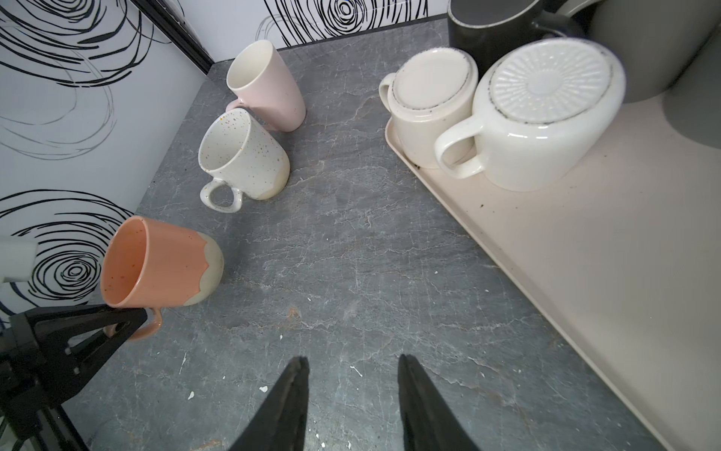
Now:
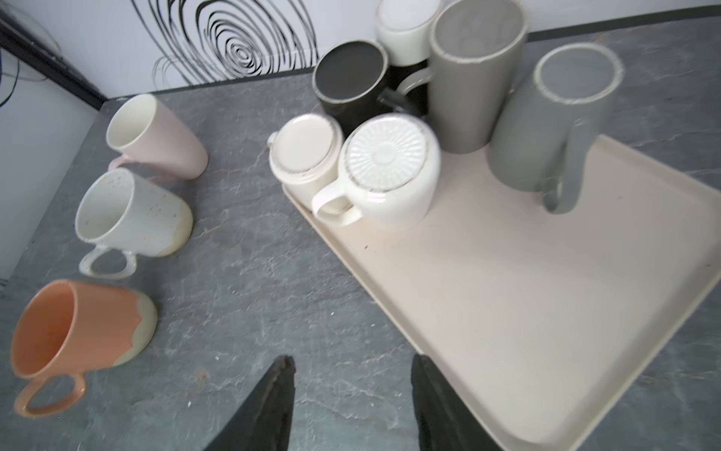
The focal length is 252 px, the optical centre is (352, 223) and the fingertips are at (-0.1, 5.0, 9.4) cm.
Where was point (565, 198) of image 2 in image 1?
out of view
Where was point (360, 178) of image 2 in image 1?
[509, 110]
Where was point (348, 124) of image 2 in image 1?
[482, 60]
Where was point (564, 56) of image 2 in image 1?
out of view
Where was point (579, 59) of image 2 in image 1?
out of view
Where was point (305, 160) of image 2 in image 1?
[432, 96]
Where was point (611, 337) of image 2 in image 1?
out of view
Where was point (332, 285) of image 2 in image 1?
[436, 243]
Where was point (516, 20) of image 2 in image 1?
out of view
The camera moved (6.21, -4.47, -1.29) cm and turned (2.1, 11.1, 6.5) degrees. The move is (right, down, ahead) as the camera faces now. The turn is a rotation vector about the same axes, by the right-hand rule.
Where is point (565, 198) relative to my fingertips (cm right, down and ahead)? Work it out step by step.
Same point in image 1: out of view, so can't triangulate
Depth by eye ≈ 21.1 cm
Right of the camera = (x − centre x) × depth ÷ focal length = (565 − 352) × 21.1 ÷ 252 = 17.8 cm
Down from the camera = (y − centre y) × depth ÷ focal length = (198 − 223) × 21.1 ÷ 252 = -2.1 cm
Offset = (right, down, depth) − fingertips = (17.8, -2.1, 21.1) − (-0.1, 5.0, 9.4) = (17.9, -7.1, 11.7) cm
Between the fingers? no
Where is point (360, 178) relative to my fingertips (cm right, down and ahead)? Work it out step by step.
Same point in image 1: (509, 110)
Lens distortion: small
Without the rotation = (509, 110) rotated by (-2.1, -11.1, -6.5) degrees = (435, 118)
Disparity in x = 435 − 360 = 75 px
Pixels from centre = 435 − 352 = 83 px
Depth = (focal length × move right − pixels from centre × move ahead) ÷ disparity = (252 × 6.21 − 83 × (-1.29)) ÷ 75 = (1564.92 − (-107.07)) ÷ 75 = 1671.99 ÷ 75 = 22.3 cm
Right of the camera ≈ 0.7 cm
Down from the camera ≈ -3.7 cm
Offset = (right, down, depth) − fingertips = (0.7, -3.7, 22.3) − (-0.1, 5.0, 9.4) = (0.8, -8.7, 12.9) cm
Between the fingers? no
